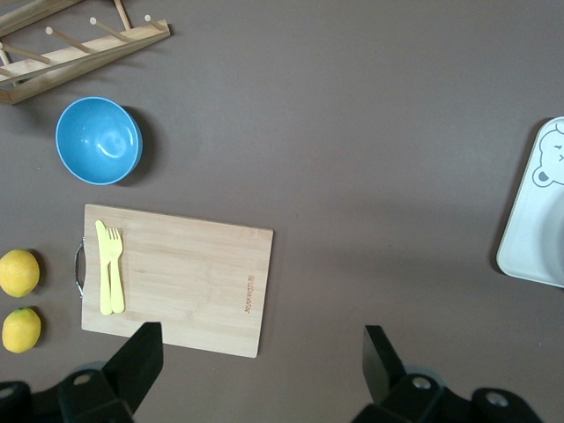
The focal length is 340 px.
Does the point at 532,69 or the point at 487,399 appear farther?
the point at 532,69

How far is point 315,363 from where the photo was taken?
62.5cm

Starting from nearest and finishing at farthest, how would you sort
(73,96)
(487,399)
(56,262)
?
(487,399)
(73,96)
(56,262)

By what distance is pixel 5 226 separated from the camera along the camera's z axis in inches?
24.26

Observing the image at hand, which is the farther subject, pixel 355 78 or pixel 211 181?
pixel 211 181

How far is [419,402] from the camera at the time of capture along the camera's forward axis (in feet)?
0.320

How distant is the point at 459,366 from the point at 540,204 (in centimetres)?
31.3

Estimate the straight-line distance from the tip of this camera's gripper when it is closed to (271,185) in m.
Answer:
0.429

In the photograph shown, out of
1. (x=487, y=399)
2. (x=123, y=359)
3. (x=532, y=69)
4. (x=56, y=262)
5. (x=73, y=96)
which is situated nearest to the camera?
(x=487, y=399)

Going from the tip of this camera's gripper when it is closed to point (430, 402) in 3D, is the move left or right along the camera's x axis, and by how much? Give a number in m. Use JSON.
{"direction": "right", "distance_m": 0.052}

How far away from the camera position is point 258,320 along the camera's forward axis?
1.991 ft

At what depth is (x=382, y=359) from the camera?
12.2cm

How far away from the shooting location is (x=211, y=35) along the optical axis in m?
0.545

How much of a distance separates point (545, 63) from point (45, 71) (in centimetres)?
77.2

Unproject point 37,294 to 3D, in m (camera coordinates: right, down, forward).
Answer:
(-0.464, 0.149, 0.634)

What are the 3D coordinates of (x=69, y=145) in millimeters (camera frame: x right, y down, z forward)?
(-346, -111, 543)

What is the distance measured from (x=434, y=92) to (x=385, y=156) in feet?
0.411

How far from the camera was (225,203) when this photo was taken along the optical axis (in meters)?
0.587

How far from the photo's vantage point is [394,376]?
11.4 centimetres

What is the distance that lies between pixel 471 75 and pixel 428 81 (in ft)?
0.220

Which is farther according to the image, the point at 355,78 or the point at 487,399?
the point at 355,78

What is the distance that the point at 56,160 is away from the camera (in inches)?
23.32

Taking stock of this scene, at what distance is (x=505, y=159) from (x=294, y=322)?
1.466 feet

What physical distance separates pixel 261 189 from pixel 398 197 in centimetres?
23.1

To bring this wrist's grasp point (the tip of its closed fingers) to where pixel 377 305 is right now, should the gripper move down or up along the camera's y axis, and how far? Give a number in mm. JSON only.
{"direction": "down", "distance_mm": 96}

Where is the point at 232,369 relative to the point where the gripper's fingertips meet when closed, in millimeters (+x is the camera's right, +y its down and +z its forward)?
(-88, 227, 472)

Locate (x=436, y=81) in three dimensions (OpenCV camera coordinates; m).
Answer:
(0.241, -0.212, 0.537)
